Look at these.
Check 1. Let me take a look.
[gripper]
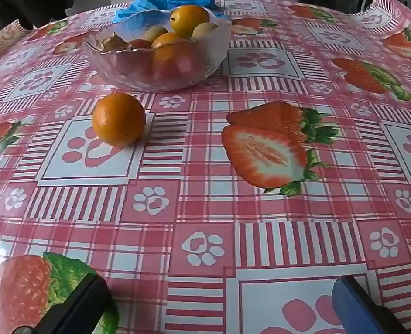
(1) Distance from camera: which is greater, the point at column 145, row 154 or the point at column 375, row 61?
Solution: point at column 375, row 61
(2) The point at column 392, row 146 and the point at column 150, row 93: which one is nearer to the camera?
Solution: point at column 392, row 146
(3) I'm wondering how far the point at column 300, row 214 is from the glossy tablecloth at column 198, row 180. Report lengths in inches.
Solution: 2
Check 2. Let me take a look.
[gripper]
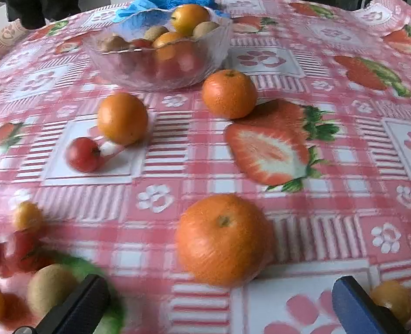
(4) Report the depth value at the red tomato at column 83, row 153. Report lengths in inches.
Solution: 6
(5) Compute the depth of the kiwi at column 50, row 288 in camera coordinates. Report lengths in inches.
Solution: 4
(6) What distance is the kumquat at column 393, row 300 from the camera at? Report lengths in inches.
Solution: 3
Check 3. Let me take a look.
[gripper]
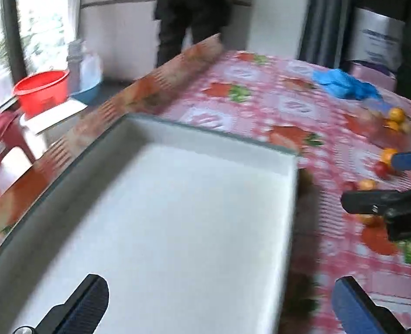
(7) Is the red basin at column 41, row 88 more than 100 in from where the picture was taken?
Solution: No.
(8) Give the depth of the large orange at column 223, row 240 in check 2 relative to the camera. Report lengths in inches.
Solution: 4
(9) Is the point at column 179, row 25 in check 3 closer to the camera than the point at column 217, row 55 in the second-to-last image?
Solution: No.
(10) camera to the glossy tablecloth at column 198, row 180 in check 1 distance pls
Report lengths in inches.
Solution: 6
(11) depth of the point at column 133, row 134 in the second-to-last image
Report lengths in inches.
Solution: 6
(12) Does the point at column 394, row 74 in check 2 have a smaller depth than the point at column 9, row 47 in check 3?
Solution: Yes.
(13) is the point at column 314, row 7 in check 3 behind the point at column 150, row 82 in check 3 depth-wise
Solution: Yes.
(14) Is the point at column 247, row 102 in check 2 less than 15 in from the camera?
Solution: Yes.
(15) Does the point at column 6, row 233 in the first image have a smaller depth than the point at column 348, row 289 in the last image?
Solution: No.
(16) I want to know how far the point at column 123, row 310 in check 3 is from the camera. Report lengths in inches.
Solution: 7
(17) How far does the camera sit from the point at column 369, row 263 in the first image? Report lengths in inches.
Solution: 4
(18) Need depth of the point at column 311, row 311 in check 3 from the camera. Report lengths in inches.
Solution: 7
